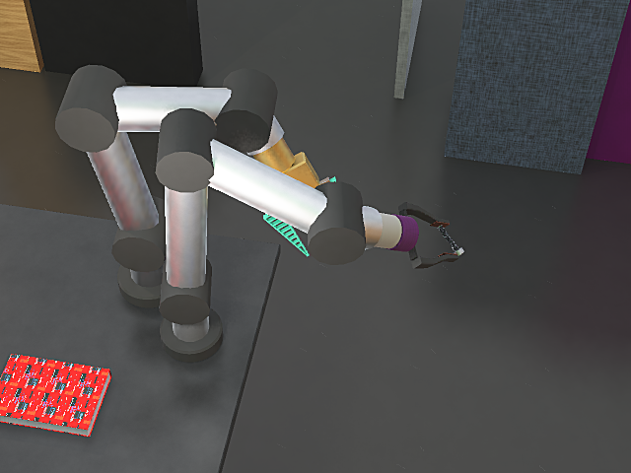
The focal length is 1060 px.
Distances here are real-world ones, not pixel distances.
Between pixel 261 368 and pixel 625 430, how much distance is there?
1.020 metres

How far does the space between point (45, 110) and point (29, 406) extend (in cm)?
199.1

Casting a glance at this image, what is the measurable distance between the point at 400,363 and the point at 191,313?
121.9 centimetres

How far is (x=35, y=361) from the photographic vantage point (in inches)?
78.48

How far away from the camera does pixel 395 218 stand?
5.780 feet

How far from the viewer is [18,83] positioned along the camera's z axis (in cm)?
381.7

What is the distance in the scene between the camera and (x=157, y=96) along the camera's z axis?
1804 mm

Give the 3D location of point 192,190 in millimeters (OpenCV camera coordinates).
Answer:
(-196, -73, 1684)

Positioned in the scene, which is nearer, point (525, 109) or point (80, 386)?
point (80, 386)

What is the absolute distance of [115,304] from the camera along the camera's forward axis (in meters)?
2.116

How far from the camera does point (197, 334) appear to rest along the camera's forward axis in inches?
78.92

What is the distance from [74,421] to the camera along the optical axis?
190.8cm

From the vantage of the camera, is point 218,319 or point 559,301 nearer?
point 218,319

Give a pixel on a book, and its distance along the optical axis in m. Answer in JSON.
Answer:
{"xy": [51, 394], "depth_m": 1.945}

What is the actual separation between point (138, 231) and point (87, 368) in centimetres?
27.5

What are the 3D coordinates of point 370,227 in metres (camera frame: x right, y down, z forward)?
(0.088, -0.015, 1.704)

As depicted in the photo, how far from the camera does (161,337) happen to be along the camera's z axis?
202.6 cm

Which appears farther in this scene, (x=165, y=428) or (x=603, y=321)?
(x=603, y=321)
